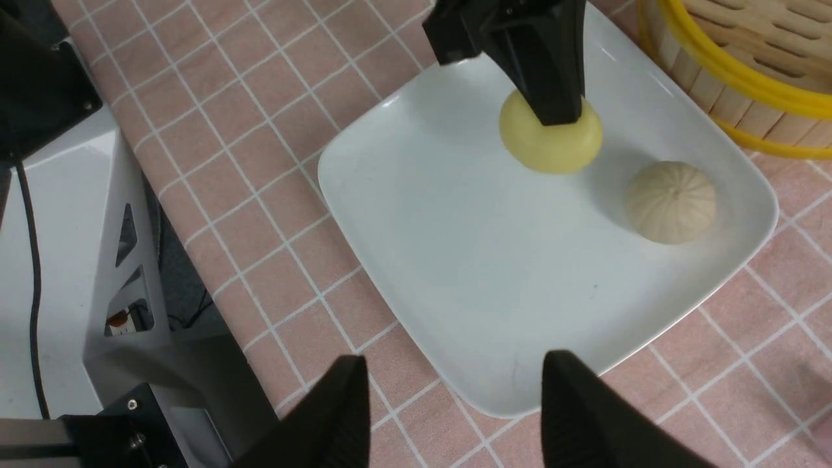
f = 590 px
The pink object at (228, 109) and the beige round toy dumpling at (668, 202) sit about 34.0 cm from each other.
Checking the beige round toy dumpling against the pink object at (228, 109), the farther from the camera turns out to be the pink object.
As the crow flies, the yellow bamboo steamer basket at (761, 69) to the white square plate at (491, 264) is 21.6 cm.
